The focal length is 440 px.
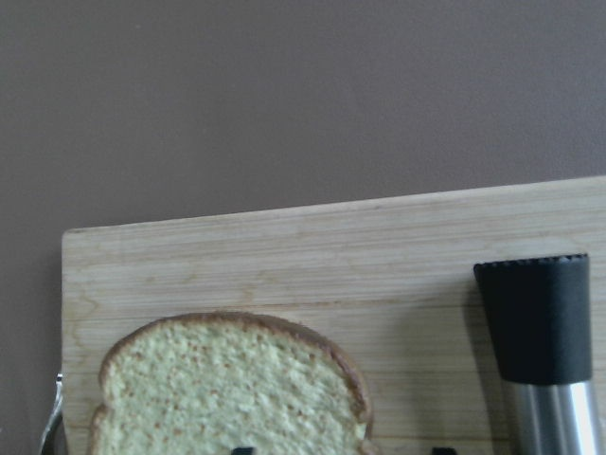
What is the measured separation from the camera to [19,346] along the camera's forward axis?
0.220m

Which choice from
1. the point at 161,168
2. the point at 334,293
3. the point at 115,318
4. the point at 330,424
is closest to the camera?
the point at 330,424

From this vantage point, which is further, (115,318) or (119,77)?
(119,77)

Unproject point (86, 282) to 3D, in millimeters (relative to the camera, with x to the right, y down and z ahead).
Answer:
(-96, 25, 193)

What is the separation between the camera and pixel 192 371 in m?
0.156

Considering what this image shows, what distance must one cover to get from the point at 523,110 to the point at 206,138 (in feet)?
0.452

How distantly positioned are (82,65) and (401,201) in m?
0.182

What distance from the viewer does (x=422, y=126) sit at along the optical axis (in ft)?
0.603

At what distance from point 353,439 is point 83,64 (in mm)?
221

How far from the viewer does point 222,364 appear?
15.4cm

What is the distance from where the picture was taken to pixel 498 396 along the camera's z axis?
0.149 meters

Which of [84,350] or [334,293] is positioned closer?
[334,293]

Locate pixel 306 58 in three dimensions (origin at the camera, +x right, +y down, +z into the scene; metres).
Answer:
(0.001, -0.077, 0.200)

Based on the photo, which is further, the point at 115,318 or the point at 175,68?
the point at 175,68

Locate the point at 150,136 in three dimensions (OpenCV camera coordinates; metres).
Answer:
(-0.076, -0.044, 0.215)

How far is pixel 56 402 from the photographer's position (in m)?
0.197

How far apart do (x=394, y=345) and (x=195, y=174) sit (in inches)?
4.64

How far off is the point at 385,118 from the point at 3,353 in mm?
221

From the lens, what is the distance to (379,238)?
0.165 m

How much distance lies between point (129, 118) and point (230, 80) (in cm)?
5.6

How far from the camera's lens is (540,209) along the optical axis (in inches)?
6.03

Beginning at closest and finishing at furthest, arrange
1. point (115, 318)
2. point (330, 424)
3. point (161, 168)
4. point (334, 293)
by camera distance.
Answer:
point (330, 424) → point (334, 293) → point (115, 318) → point (161, 168)

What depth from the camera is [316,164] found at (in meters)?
0.193
